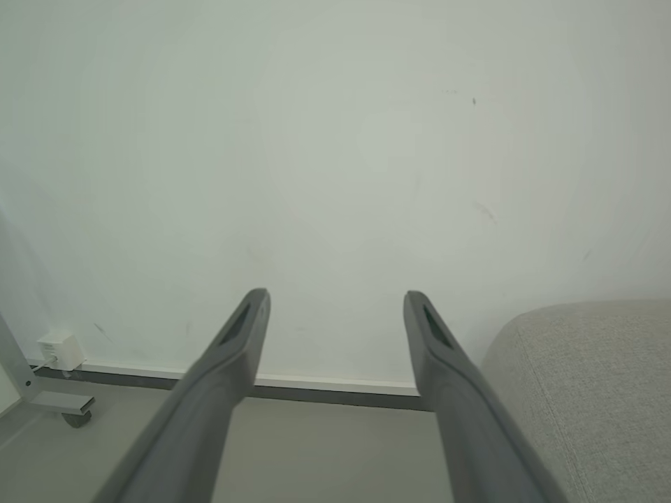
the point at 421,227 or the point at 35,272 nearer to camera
point at 421,227
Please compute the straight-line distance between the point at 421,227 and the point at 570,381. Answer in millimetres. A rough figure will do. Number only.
332
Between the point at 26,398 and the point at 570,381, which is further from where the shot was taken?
point at 26,398
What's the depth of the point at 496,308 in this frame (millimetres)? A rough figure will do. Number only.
613
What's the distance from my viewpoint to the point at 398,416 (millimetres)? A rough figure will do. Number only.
719
